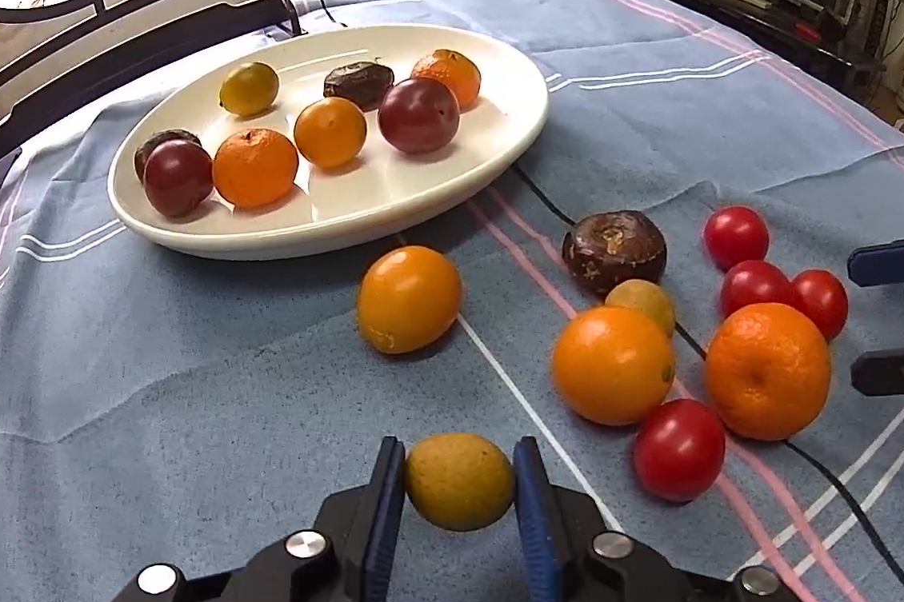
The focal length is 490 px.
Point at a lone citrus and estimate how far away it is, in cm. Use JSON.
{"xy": [409, 300], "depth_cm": 16.0}
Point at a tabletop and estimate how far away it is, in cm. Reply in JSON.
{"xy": [65, 366], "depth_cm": 17.2}
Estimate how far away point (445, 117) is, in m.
0.228
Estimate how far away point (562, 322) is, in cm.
18.3
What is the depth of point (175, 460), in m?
0.147
